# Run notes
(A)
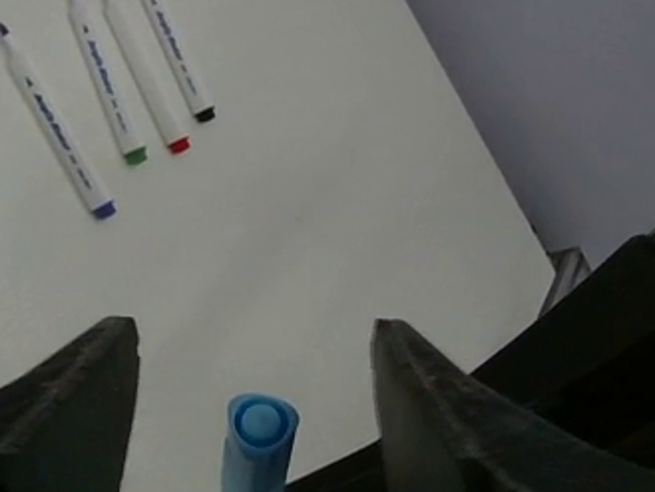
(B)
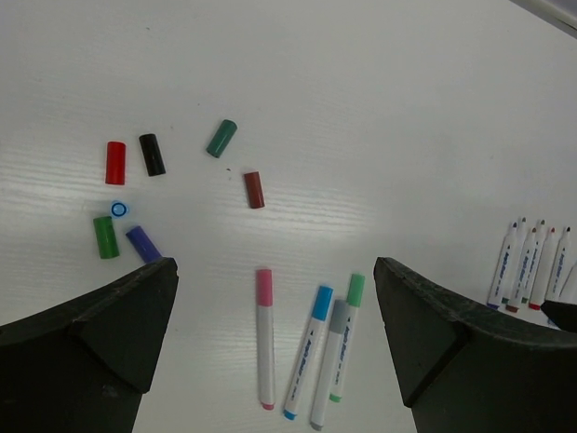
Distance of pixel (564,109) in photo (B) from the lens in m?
Roughly 0.487 metres.

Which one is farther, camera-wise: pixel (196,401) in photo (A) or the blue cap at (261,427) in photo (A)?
Pixel (196,401) in photo (A).

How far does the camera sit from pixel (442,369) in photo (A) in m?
Around 0.113 metres.

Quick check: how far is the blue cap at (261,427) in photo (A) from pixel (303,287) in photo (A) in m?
I'd say 0.373 metres.

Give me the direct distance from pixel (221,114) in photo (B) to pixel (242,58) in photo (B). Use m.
Estimated: 0.051 metres.

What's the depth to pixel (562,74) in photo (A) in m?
Looks like 0.741 metres.

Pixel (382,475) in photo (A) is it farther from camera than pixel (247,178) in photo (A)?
Nope.

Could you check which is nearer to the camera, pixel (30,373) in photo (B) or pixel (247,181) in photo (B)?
The nearer one is pixel (30,373) in photo (B).

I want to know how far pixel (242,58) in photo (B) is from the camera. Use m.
The camera is 0.303 metres from pixel (242,58) in photo (B).

